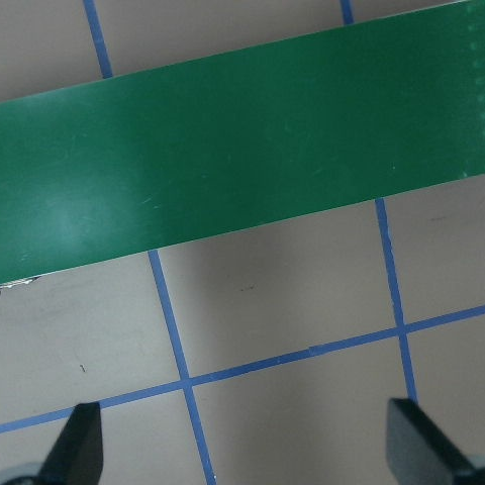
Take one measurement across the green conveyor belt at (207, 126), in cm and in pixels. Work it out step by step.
True size: about 14.7 cm
Edges: (192, 61), (231, 231)
Apparent size = sqrt((231 - 192)^2 + (231 - 61)^2) = 174 px
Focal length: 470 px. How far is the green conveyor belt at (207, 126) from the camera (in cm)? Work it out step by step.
Depth = focal length * true size / apparent size = 470 * 14.7 / 174 = 39.7 cm
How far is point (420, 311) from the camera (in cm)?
50.3
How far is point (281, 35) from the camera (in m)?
0.456
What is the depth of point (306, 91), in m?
0.400
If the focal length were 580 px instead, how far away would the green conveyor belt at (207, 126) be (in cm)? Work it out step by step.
Depth = focal length * true size / apparent size = 580 * 14.7 / 174 = 49.0 cm
